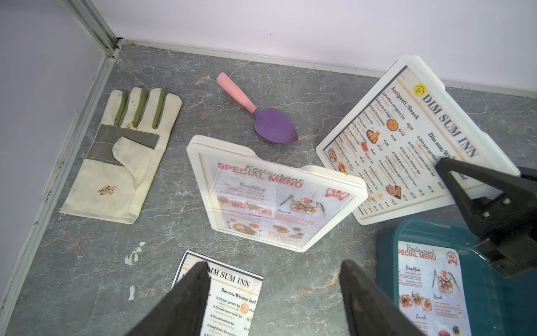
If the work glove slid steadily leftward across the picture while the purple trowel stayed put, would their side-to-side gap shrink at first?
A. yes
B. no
B. no
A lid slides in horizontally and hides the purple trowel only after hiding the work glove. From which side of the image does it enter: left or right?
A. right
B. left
B. left
